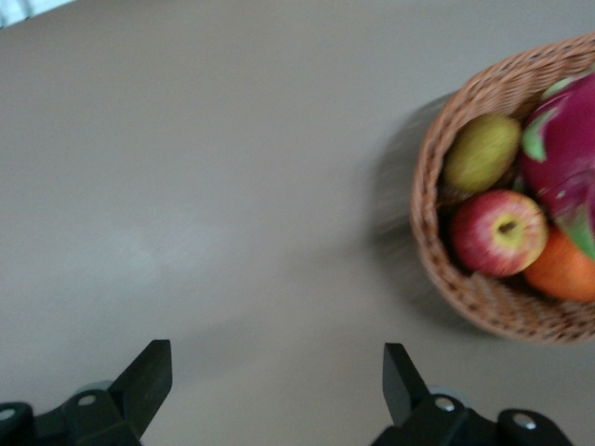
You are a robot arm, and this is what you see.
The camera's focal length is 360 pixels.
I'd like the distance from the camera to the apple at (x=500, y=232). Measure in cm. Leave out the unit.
29.0
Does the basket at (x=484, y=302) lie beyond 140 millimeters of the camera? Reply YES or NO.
YES
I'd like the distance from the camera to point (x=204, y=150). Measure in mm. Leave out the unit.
356
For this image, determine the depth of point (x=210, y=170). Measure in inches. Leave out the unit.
14.0
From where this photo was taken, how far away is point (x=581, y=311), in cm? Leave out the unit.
31.1
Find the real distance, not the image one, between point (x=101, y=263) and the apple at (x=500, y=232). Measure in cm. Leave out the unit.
37.3
